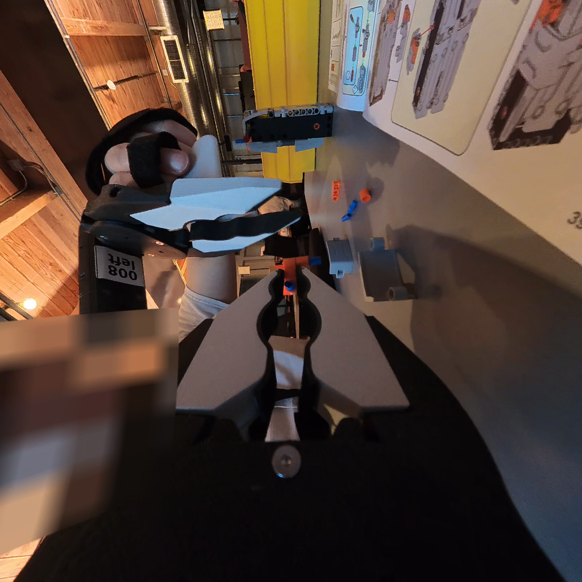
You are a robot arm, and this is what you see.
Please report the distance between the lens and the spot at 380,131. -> 16.8cm
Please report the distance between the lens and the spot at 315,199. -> 51.0cm
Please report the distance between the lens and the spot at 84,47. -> 347.8cm
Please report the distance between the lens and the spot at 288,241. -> 280.6cm
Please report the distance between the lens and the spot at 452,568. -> 3.8cm
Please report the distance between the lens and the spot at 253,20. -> 33.3cm
